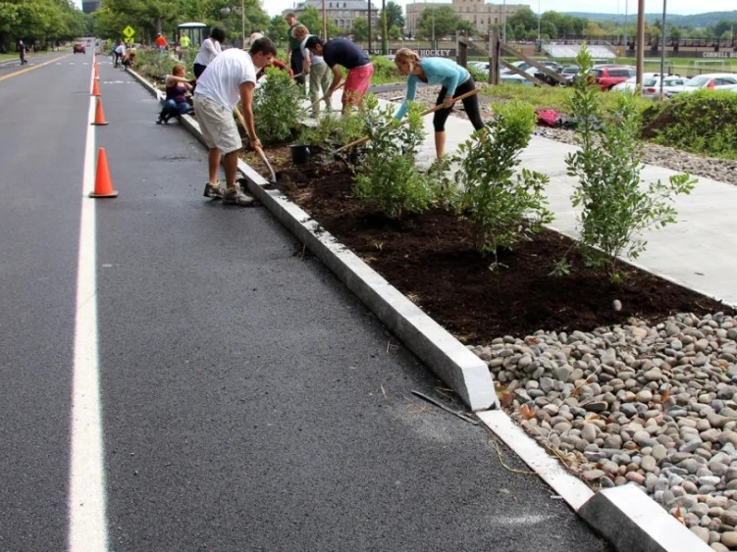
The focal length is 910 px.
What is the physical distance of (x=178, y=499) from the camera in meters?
3.71

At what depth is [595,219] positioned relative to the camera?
5.83 metres

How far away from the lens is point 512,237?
6.57 m

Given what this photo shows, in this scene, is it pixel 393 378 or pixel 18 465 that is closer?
pixel 18 465

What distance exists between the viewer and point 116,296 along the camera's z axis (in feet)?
21.5

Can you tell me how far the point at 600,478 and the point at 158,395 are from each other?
90.5 inches

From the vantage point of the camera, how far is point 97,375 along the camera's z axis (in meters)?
5.06

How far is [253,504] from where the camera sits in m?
3.67

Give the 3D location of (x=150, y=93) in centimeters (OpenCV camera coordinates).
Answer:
(-715, -599, 2987)

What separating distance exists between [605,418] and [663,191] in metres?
5.52

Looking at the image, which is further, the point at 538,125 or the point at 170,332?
the point at 538,125

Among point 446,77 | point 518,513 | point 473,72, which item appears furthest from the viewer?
point 473,72

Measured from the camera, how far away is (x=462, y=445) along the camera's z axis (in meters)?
4.17

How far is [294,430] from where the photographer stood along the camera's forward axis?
14.2 feet

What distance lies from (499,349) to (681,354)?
98 centimetres

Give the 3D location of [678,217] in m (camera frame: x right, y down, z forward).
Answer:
(2.81, -0.53, 8.19)

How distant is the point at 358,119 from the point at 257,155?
304cm

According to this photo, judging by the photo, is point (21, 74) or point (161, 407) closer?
point (161, 407)

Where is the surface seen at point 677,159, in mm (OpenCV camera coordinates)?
(4121, -1557, 12060)

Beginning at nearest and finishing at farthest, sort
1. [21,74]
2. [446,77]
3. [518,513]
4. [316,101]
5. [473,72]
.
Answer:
1. [518,513]
2. [446,77]
3. [316,101]
4. [473,72]
5. [21,74]

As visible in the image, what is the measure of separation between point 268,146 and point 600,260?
8.51 metres

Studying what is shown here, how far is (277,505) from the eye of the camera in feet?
12.0

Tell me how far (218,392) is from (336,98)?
17.9m
